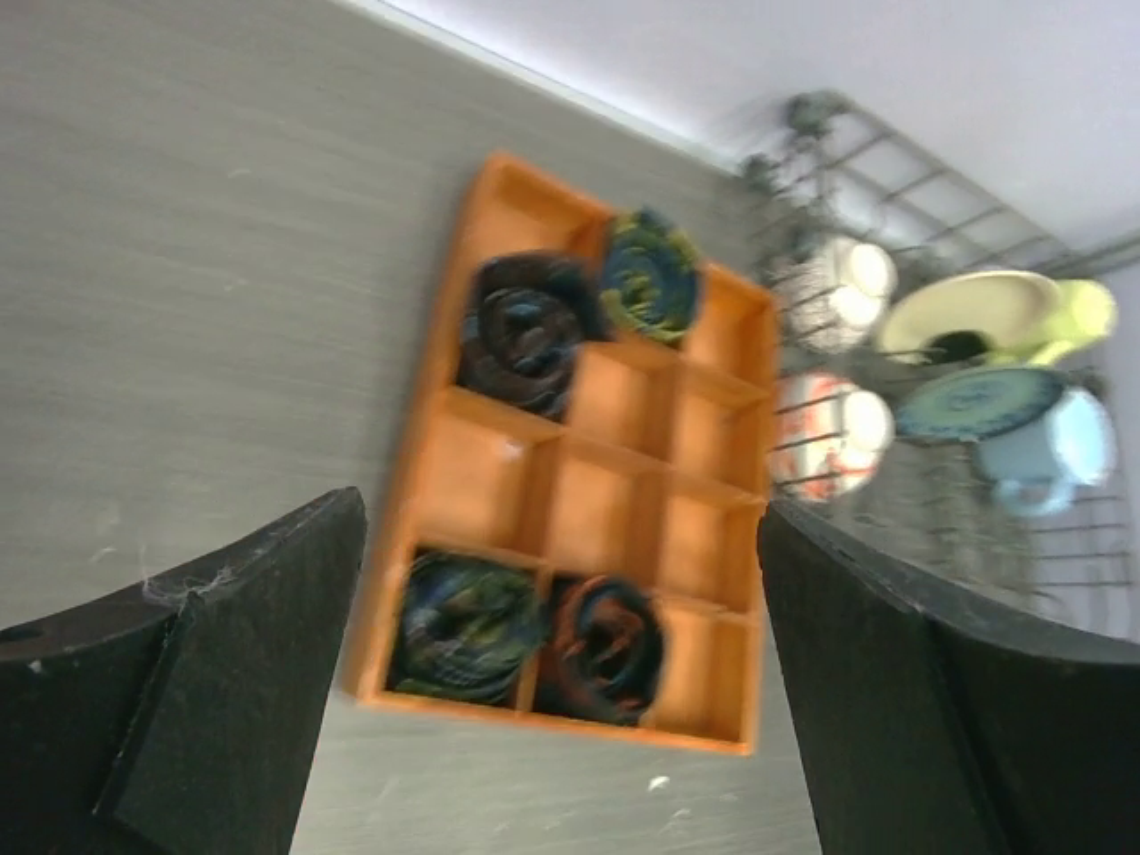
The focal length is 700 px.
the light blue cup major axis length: 13.8 centimetres.
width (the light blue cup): 7.9 centimetres.
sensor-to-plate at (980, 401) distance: 63.7 centimetres.
